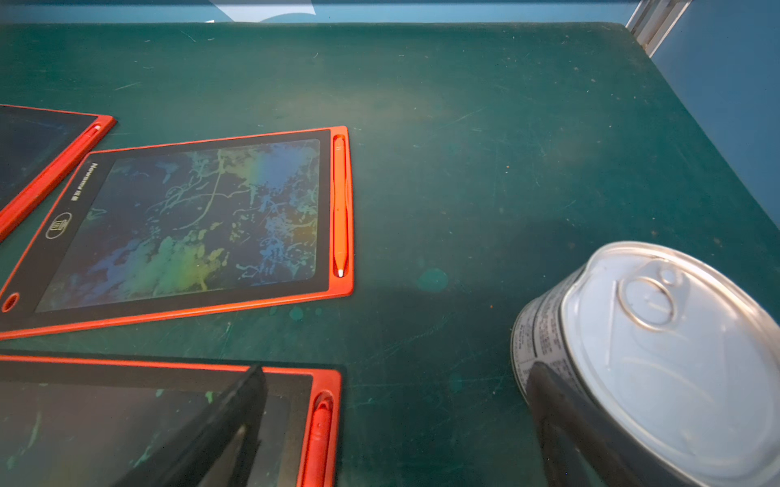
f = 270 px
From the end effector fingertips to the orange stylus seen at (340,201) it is 13.8 centimeters.
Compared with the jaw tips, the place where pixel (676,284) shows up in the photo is higher.
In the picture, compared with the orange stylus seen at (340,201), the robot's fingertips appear lower.
